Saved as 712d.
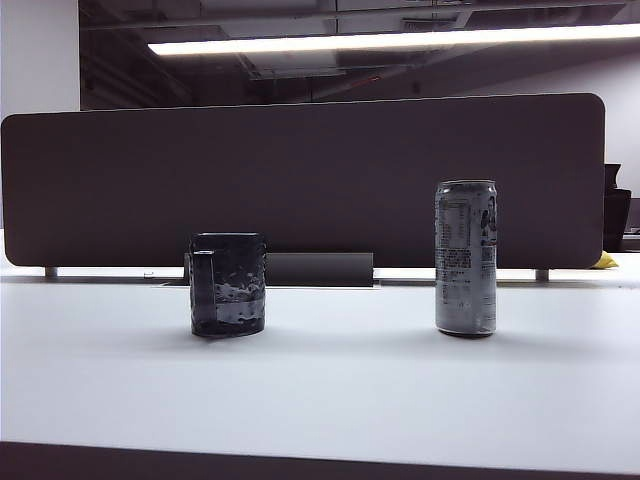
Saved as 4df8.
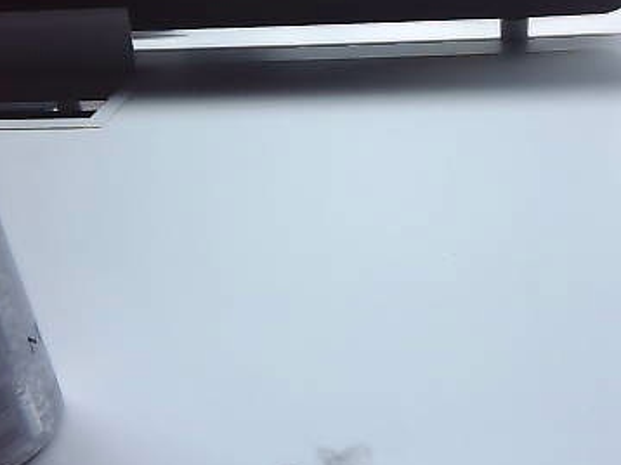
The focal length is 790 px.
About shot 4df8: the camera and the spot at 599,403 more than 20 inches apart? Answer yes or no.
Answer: no
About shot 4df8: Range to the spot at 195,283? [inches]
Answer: 15.9 inches
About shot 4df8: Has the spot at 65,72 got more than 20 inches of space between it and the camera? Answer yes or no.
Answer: yes
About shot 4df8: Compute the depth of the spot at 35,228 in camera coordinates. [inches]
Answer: 18.5 inches
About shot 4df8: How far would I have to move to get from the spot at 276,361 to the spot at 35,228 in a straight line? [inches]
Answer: 7.8 inches
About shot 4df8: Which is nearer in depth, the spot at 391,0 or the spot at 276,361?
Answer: the spot at 276,361
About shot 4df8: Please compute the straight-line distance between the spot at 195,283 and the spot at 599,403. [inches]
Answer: 7.9 inches
